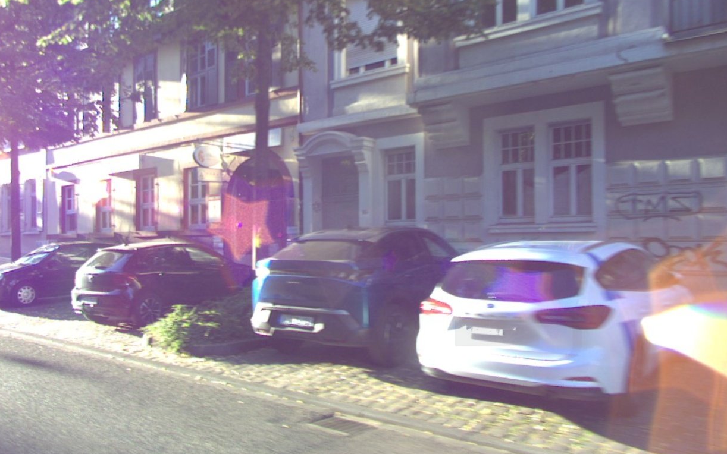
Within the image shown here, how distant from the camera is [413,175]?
13832 millimetres

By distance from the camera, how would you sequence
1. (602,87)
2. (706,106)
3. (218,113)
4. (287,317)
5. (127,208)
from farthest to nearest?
(127,208) → (218,113) → (602,87) → (706,106) → (287,317)

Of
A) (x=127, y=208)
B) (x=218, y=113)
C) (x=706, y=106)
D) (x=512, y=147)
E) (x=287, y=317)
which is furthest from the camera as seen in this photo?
(x=127, y=208)

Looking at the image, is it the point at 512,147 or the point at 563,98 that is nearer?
the point at 563,98

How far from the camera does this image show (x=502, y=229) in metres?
12.3

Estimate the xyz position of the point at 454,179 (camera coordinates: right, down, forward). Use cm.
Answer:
(191, -99, 1300)

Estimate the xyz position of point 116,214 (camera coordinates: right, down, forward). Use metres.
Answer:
(-8.93, -0.47, 20.70)

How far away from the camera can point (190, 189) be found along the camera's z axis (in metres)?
18.6

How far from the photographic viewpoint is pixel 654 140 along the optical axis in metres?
10.9

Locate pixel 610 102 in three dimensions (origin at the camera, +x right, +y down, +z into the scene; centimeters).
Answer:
(440, -217, 1123)

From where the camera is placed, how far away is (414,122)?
13.6 m

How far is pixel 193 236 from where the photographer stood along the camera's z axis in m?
18.1

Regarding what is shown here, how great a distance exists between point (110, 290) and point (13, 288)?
4879 mm

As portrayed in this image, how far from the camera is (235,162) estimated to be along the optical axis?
17.0m

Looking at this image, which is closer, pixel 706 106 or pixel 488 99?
pixel 706 106

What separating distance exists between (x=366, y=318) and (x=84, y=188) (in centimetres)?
1902

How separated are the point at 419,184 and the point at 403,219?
100 centimetres

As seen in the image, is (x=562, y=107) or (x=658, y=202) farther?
(x=562, y=107)

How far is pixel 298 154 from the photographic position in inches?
592

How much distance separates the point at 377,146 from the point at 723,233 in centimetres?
699

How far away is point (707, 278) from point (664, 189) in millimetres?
1559

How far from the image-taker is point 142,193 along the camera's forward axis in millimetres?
20185

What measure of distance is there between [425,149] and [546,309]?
890 cm
